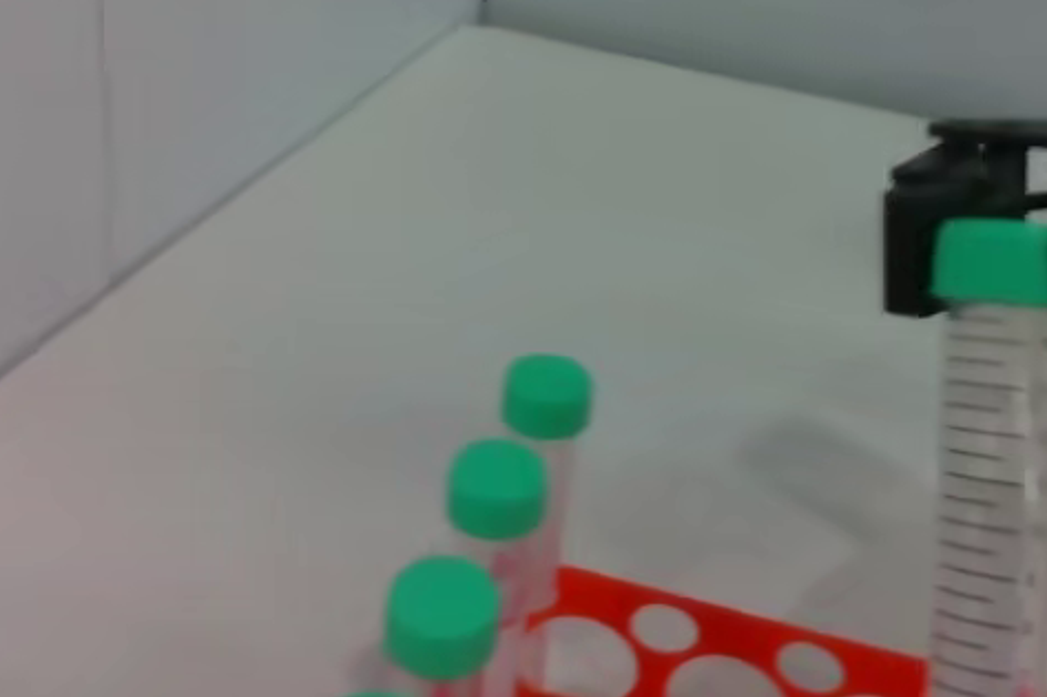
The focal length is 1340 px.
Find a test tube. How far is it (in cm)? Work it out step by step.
Pixel: (446, 600)
Edges: (385, 631), (496, 634)
Size in the image = √((496 − 385)² + (634 − 631)²) = 111 px
Physical size ≈ 2.0 cm
Distance from the camera = focal length × physical size / size in the image = 1340 × 2.0 / 111 = 24.1 cm
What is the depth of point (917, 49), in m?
0.78
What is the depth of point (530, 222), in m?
0.61
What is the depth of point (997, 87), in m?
0.78
